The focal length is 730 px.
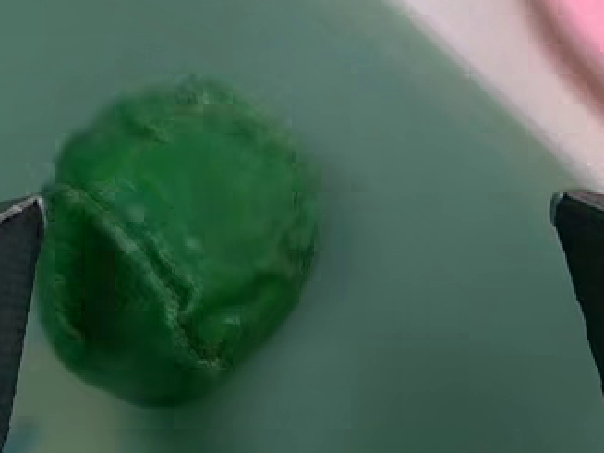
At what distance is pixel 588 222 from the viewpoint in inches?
3.79

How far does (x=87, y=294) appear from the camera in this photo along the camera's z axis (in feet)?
0.393

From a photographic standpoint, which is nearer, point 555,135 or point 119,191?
point 119,191

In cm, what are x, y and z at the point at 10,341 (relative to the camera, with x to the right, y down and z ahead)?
(-3.5, 1.4, 8.5)

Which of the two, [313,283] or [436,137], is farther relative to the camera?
[436,137]

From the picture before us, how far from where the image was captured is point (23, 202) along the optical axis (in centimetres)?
9.0

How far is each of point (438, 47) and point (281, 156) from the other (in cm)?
10.1

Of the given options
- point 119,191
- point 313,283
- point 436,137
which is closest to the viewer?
point 119,191

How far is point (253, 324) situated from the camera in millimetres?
127

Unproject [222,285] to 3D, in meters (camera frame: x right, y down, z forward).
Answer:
(-0.013, 0.010, 0.120)

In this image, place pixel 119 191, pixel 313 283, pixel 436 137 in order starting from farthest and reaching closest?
pixel 436 137 > pixel 313 283 > pixel 119 191

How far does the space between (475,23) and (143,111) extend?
133 mm

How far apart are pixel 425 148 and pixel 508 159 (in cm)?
2.2

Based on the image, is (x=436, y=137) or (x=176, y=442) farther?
(x=436, y=137)

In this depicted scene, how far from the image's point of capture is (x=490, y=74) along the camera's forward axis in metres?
0.212

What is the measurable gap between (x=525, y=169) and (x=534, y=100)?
2.8 cm

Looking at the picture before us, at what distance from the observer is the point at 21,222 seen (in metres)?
0.088

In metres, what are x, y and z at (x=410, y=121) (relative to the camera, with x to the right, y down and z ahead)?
(0.028, -0.028, 0.193)

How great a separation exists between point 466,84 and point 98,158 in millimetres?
121

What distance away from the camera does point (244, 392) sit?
0.455ft

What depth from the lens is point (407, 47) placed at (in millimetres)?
212

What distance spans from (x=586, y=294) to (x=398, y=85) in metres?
0.114

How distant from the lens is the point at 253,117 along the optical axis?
0.444 feet
